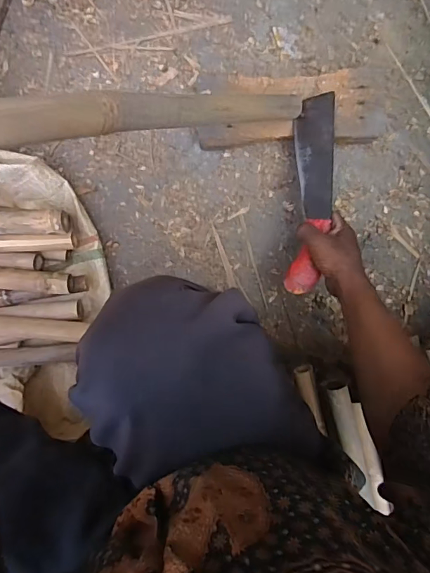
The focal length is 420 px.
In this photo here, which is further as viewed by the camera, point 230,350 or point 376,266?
point 376,266

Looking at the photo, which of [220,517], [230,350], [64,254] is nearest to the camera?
[220,517]

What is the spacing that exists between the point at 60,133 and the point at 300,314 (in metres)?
0.529

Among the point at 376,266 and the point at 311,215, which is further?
the point at 376,266

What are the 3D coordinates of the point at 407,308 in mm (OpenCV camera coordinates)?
(346, 40, 753)

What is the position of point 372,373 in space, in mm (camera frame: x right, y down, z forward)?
(180, 99, 479)

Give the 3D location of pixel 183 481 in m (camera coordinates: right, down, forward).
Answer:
(-0.025, 0.155, 0.334)

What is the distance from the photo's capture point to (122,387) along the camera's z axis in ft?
1.026

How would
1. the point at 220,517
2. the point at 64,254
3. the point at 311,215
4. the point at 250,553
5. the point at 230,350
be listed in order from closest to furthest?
the point at 250,553
the point at 220,517
the point at 230,350
the point at 311,215
the point at 64,254

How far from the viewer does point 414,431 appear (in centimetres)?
36.8

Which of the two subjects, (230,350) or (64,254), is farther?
(64,254)

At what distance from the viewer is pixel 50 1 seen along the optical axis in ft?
2.236

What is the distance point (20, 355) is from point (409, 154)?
73.9 cm

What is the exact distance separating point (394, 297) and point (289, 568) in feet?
1.987

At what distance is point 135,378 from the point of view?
12.28 inches

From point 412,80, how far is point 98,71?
0.526m

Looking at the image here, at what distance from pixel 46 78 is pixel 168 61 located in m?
0.209

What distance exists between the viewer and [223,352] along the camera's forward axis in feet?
1.102

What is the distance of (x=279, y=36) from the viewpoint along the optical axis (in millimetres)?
703

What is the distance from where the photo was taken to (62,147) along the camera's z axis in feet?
2.362

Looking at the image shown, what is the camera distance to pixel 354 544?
9.45 inches

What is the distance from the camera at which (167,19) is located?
694mm

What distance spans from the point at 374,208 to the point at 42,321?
23.35 inches
